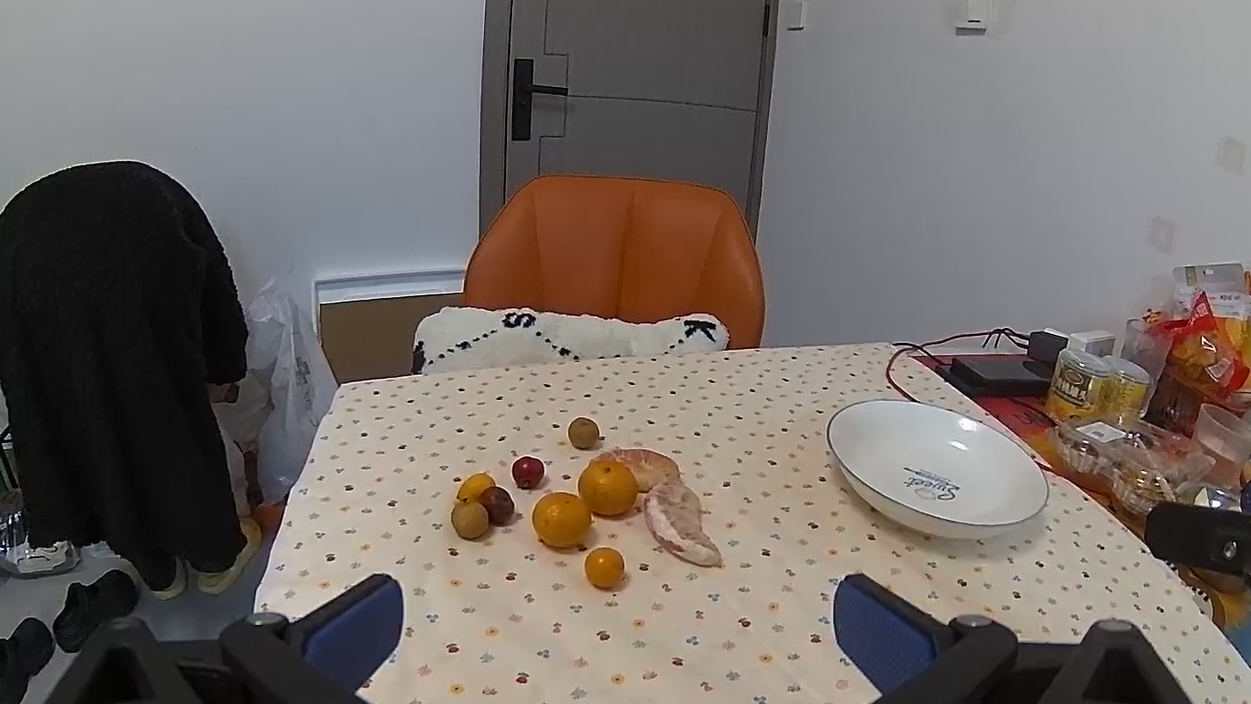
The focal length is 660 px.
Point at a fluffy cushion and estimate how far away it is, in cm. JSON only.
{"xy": [451, 339], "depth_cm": 94.7}
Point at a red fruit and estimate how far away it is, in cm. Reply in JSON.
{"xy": [530, 469], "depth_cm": 49.8}
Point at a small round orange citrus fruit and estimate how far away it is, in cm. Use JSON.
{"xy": [603, 561], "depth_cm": 40.6}
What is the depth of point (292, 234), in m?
1.60
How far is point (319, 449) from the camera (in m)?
0.53
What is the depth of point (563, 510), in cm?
43.3
